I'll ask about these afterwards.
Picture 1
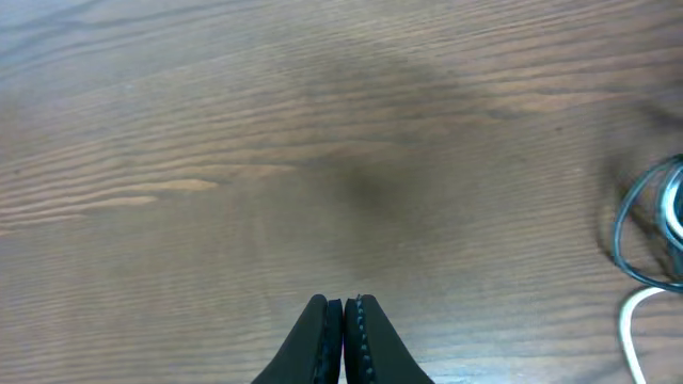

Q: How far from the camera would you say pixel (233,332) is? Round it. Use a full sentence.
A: From the viewpoint of this photo, pixel (233,332) is 27 centimeters away.
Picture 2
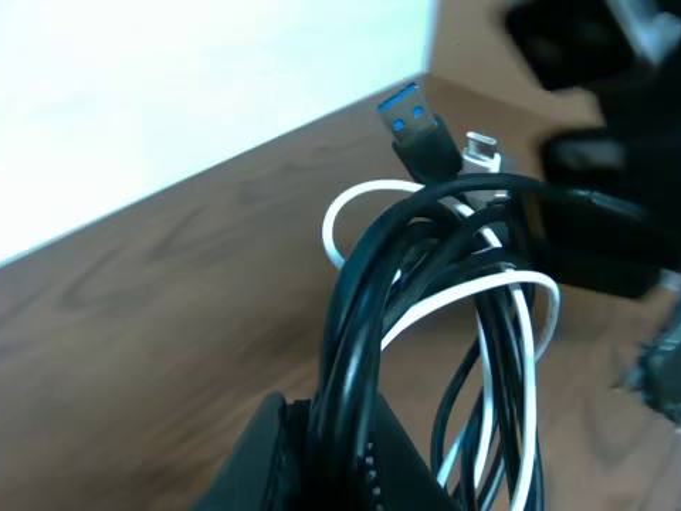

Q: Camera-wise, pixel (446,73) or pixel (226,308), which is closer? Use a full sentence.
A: Between pixel (446,73) and pixel (226,308), the one closer to the camera is pixel (226,308).
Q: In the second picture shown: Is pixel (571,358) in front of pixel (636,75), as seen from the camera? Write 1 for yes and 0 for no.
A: 0
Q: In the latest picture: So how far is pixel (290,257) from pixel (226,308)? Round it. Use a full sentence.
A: The distance of pixel (290,257) from pixel (226,308) is about 10 centimeters.
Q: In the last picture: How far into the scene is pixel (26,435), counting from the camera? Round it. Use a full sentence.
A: The distance from the camera to pixel (26,435) is 35 centimeters.
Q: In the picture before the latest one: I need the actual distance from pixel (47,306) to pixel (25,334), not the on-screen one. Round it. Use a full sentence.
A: Taking depth into account, pixel (47,306) and pixel (25,334) are 3 centimeters apart.
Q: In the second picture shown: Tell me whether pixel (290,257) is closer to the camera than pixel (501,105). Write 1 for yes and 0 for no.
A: 1
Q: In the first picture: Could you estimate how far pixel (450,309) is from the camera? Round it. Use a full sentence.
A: The camera is separated from pixel (450,309) by 25 centimeters.
